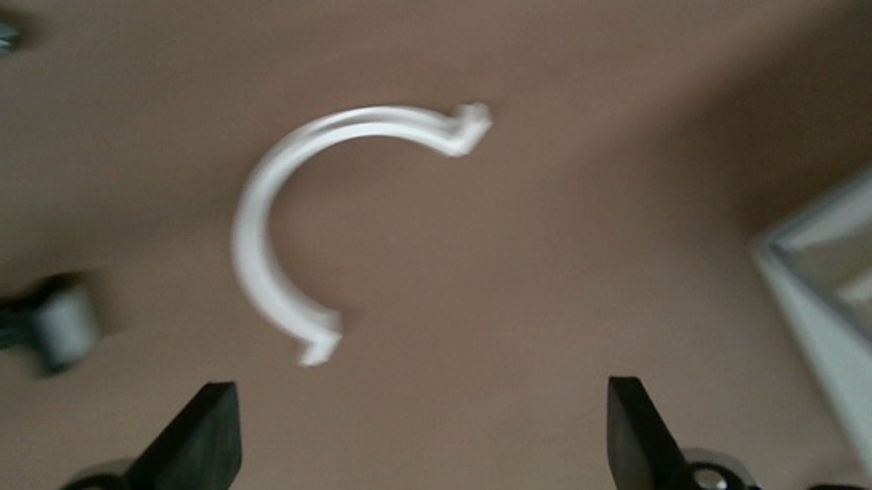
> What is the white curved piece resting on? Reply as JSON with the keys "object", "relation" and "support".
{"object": "white curved piece", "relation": "on", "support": "brown surface"}
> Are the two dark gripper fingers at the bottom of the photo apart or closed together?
The two gripper fingers are apart, with a wide gap between them.
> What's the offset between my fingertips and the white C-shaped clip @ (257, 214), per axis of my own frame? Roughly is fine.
Left: 4 inches, up: 0 inches, forward: 8 inches
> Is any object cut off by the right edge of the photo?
Yes, a pale box-like object.
